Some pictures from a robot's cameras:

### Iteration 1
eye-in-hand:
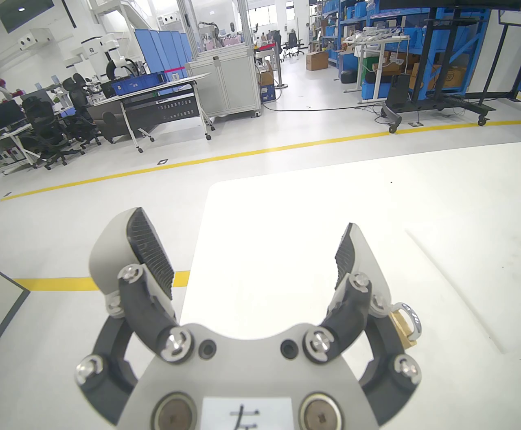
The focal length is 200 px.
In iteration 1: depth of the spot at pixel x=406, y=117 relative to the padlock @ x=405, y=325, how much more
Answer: 195 centimetres

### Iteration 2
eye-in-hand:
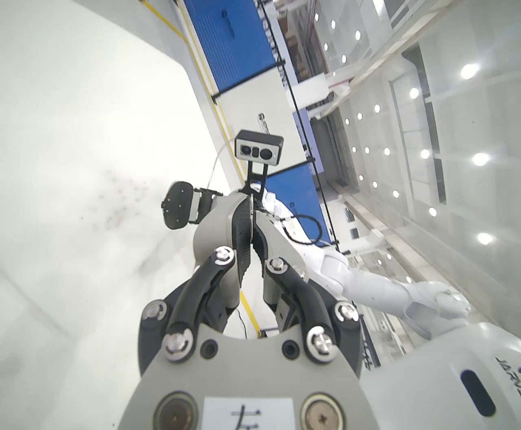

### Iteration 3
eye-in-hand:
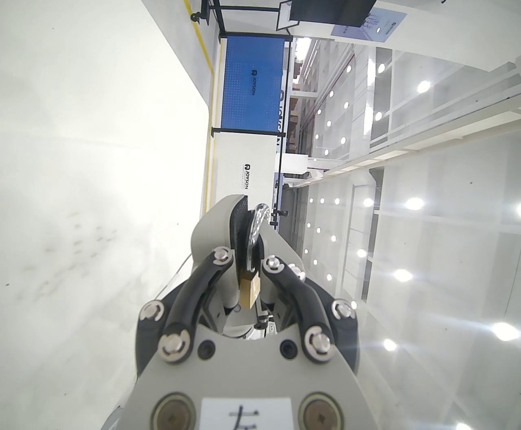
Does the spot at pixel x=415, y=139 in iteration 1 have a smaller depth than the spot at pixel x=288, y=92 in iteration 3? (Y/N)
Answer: Y

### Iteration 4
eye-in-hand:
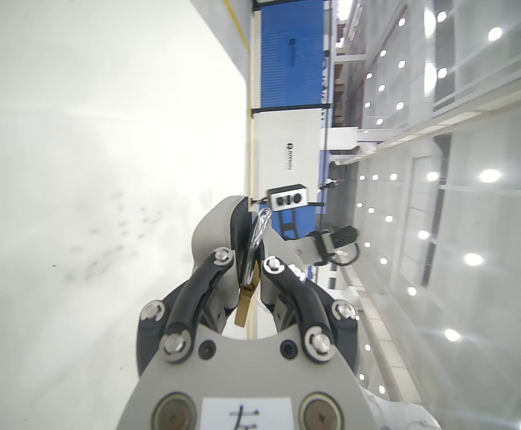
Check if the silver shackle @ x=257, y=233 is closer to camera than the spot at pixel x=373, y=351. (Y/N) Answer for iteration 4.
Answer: Y
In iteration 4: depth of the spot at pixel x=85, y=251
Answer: 16 centimetres
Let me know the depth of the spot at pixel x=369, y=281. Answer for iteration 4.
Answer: 555 centimetres
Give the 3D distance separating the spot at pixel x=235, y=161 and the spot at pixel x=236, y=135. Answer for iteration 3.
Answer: 37 centimetres
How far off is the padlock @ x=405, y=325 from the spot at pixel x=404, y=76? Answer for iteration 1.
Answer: 272 centimetres
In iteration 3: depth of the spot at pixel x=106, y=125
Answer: 21 centimetres
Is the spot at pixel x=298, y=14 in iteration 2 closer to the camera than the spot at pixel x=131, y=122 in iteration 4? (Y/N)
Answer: N
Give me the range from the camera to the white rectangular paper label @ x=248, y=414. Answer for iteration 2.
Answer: 4 centimetres
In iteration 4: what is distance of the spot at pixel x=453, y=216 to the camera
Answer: 338 centimetres
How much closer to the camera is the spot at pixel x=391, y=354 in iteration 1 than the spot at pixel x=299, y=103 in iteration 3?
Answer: 592 centimetres
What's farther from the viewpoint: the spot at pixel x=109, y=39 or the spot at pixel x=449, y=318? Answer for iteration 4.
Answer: the spot at pixel x=449, y=318
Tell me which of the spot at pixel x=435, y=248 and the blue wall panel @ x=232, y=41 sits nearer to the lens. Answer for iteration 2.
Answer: the blue wall panel @ x=232, y=41
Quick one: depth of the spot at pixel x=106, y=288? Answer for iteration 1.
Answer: 8 centimetres
